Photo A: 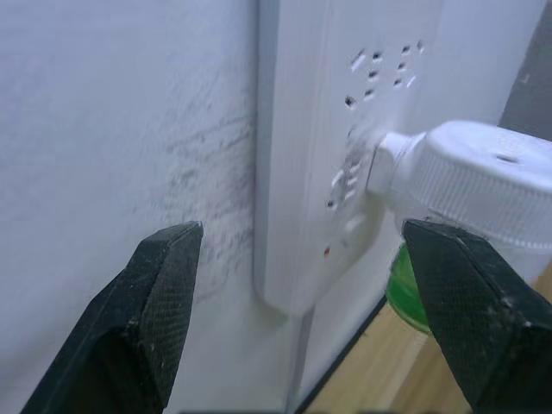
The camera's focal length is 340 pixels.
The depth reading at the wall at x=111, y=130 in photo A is 8.9 cm.
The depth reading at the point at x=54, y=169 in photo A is 8.2 cm.
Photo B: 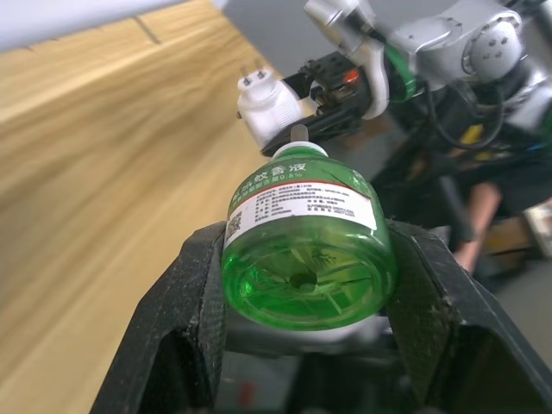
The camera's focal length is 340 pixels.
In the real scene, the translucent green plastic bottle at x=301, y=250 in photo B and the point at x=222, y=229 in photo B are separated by 2.5 cm, point to point.
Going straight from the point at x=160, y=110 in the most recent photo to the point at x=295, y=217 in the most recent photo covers 37.1 cm.
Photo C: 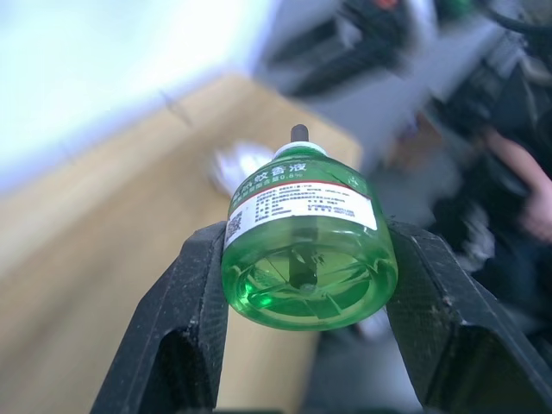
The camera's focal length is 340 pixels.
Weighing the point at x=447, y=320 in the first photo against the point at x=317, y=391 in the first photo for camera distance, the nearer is the point at x=447, y=320 in the first photo.
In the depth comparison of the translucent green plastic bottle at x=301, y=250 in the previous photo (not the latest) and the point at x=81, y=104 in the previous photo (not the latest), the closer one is the translucent green plastic bottle at x=301, y=250 in the previous photo (not the latest).
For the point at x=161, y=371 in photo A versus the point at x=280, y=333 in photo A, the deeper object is the point at x=280, y=333 in photo A.
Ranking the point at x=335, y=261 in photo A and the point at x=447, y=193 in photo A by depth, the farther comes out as the point at x=335, y=261 in photo A.
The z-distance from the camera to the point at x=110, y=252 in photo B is 28.1 cm.
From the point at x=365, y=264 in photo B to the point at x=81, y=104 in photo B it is 34.7 cm.
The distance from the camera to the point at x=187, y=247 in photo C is 7.8 cm.
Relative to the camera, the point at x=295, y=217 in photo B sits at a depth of 7.0 cm.
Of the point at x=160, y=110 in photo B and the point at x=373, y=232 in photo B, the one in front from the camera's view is the point at x=373, y=232 in photo B.
